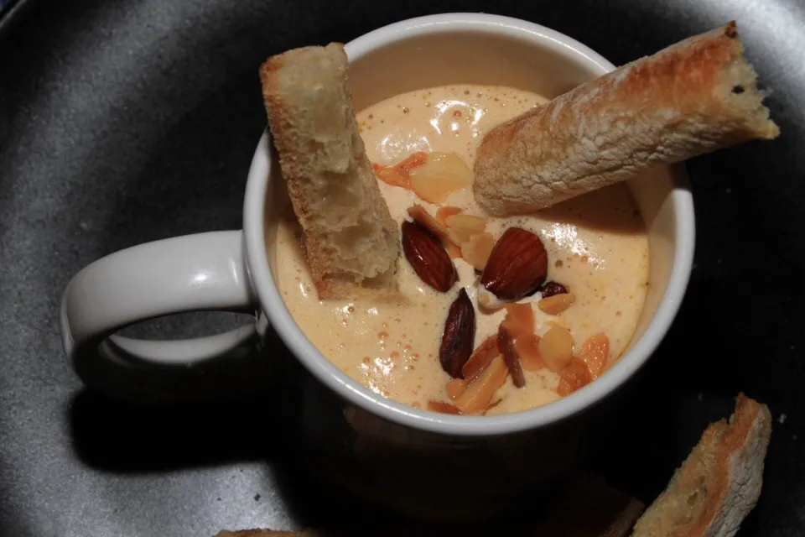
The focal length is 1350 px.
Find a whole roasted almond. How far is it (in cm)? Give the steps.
Pixel: (458, 336)
Endpoints: (451, 376), (464, 289)
Size in pixels = sqrt((464 - 451)^2 + (376 - 289)^2) = 88 px
Physical size ≈ 1.8 cm
Distance = focal length * physical size / size in pixels = 1350 * 1.8 / 88 = 27.6 cm
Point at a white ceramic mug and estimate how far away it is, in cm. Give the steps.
Pixel: (251, 265)
Endpoints: (65, 336), (679, 169)
Size in pixels = sqrt((679 - 65)^2 + (336 - 169)^2) = 636 px
Physical size ≈ 12.5 cm
Distance = focal length * physical size / size in pixels = 1350 * 12.5 / 636 = 26.5 cm
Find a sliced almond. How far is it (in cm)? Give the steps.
Pixel: (440, 177)
Endpoints: (411, 187), (469, 168)
Size in pixels = sqrt((469 - 411)^2 + (187 - 168)^2) = 61 px
Physical size ≈ 1.3 cm
Distance = focal length * physical size / size in pixels = 1350 * 1.3 / 61 = 28.8 cm
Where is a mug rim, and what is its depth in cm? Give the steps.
Pixel: (424, 415)
Endpoints: (246, 200), (676, 311)
Size in pixels = sqrt((676 - 246)^2 + (311 - 200)^2) = 444 px
Physical size ≈ 8.4 cm
Distance = focal length * physical size / size in pixels = 1350 * 8.4 / 444 = 25.5 cm
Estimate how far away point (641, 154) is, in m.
0.257
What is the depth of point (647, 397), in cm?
33.1
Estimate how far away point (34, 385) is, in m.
0.332
